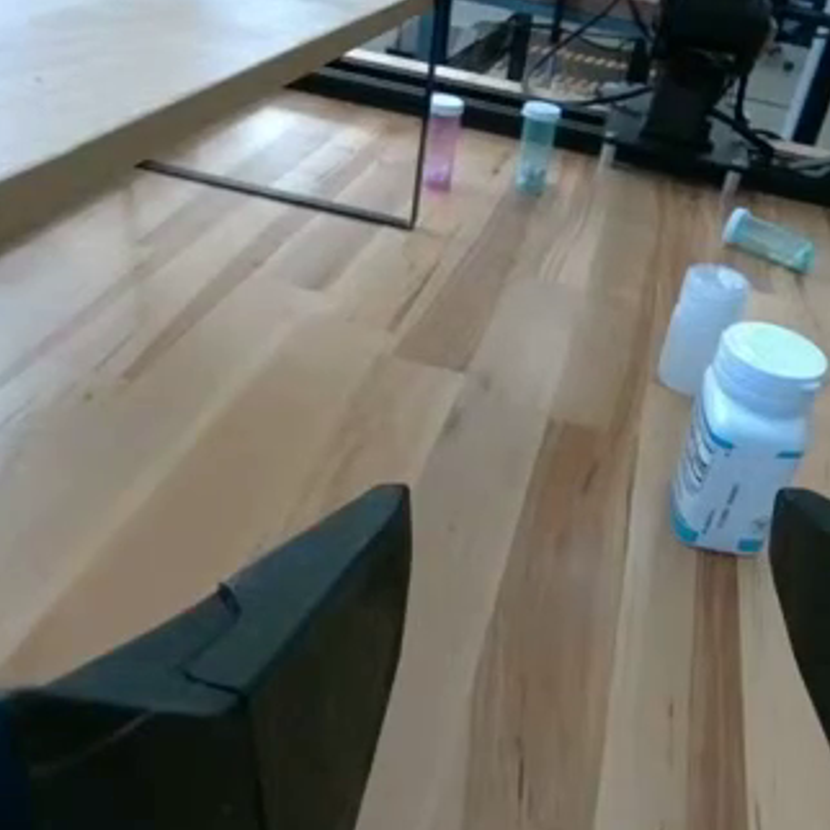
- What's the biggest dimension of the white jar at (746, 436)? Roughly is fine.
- Approximately 89 millimeters
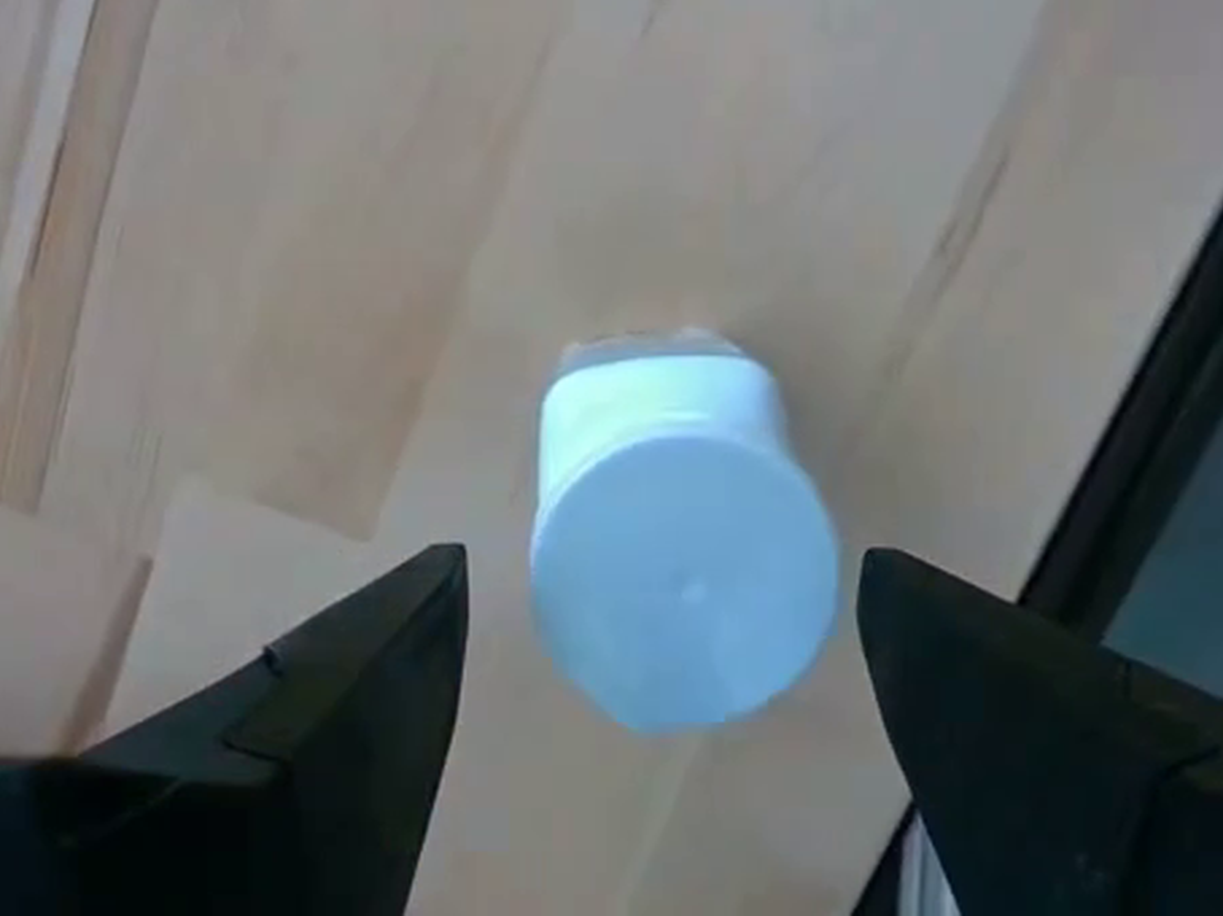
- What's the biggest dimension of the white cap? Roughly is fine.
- Approximately 55 millimeters
